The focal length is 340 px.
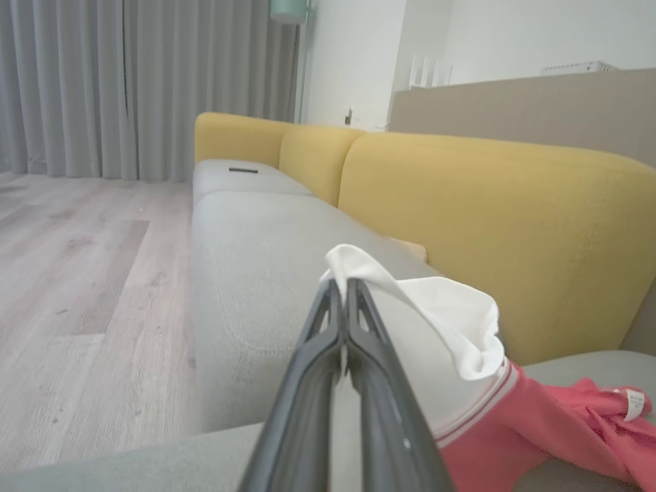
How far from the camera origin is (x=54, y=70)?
271.7 centimetres

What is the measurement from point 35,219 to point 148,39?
6.244 feet

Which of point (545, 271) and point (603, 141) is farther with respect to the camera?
point (603, 141)

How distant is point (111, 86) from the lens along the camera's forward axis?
2868 millimetres

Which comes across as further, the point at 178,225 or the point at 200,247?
the point at 178,225

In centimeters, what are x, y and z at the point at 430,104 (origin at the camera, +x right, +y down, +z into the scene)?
(44.1, -60.8, 144.0)

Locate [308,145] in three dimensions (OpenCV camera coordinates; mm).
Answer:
(-109, -580, 1958)

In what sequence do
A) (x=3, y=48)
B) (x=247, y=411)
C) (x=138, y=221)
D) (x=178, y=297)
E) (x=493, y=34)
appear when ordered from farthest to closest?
1. (x=3, y=48)
2. (x=138, y=221)
3. (x=493, y=34)
4. (x=178, y=297)
5. (x=247, y=411)

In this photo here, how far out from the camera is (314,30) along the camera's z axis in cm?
283.9

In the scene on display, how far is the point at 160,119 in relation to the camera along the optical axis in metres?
3.084

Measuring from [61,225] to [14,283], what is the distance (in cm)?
71.1

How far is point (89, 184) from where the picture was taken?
2.769 m

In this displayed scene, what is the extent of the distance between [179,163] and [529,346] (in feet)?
10.920

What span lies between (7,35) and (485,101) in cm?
350.1

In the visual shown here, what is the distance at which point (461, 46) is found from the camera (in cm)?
164.0

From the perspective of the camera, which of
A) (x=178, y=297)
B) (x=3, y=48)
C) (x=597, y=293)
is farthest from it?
(x=3, y=48)

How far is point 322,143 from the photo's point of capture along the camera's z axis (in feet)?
5.743

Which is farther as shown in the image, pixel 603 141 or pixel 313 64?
pixel 313 64

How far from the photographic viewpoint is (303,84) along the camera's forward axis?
310.1cm

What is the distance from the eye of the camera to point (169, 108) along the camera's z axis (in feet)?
10.121

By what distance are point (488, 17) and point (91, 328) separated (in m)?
1.969

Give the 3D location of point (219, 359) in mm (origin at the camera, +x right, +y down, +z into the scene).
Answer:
(-160, 169, 492)

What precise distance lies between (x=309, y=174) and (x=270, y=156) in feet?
2.728
